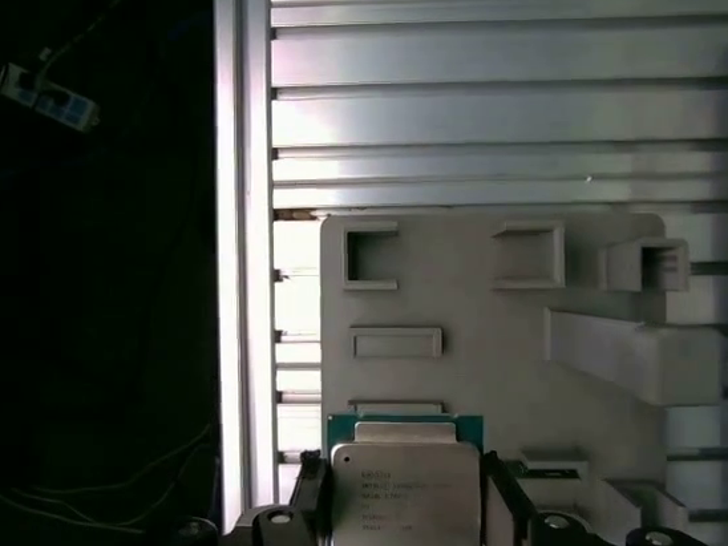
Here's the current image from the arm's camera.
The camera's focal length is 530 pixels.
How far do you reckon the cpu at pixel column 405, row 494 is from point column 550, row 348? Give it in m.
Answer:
0.211
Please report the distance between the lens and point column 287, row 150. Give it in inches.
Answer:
13.7
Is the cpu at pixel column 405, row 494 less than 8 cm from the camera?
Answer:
No.
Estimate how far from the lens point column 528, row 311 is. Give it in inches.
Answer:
13.1
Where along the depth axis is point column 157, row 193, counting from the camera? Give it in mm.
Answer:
1155
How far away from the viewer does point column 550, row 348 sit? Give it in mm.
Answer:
329
